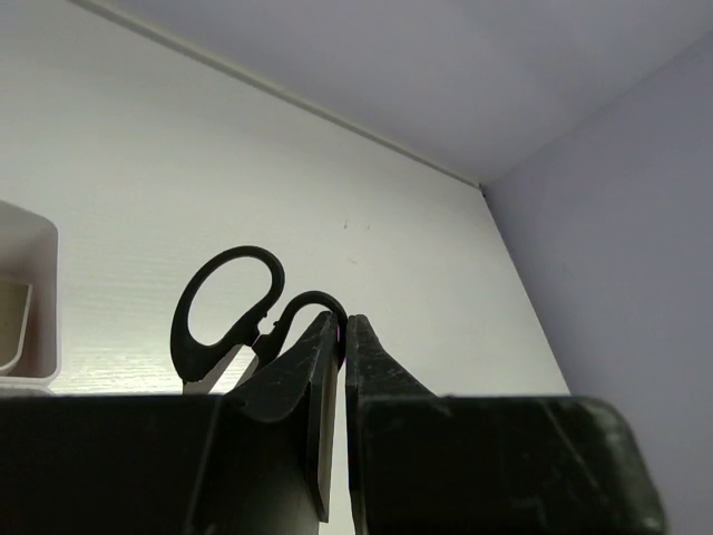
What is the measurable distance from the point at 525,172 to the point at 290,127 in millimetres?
586

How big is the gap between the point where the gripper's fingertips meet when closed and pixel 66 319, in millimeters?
236

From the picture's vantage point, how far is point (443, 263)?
26.53 inches

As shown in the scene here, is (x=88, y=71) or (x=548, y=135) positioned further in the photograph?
(x=548, y=135)

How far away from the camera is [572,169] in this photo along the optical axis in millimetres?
874

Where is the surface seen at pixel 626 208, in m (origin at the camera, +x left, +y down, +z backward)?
(-0.490, -0.119, -0.793)

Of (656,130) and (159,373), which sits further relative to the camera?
(656,130)

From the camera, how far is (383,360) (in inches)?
3.89

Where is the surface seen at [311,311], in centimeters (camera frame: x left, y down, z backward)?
(4.9, 3.8, -44.2)

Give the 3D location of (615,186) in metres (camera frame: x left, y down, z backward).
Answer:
(-0.480, -0.163, -0.810)

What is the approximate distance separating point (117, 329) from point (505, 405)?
13.00 inches

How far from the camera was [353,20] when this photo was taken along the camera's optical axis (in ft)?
1.85

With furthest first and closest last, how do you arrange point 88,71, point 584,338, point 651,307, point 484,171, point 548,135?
point 484,171
point 548,135
point 584,338
point 651,307
point 88,71

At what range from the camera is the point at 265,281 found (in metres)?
0.42

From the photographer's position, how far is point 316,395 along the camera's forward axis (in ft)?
0.29

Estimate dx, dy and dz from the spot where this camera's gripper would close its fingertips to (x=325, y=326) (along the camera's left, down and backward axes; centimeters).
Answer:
(0.4, -0.1, 2.3)

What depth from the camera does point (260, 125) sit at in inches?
20.99

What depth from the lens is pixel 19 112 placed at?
0.34 meters

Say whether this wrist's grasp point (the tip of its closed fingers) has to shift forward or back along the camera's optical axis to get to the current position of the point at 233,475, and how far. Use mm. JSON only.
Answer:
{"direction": "back", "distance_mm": 104}

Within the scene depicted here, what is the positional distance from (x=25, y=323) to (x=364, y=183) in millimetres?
466

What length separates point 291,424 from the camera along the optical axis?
6.1 centimetres

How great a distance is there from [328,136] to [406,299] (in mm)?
263

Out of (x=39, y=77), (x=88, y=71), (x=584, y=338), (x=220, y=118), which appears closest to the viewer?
(x=39, y=77)

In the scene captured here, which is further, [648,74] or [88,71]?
[648,74]

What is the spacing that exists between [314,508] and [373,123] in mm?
722

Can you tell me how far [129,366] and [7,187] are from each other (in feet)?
0.50

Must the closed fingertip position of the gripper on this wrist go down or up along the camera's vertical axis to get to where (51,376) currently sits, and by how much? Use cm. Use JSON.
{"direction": "down", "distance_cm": 3.3}
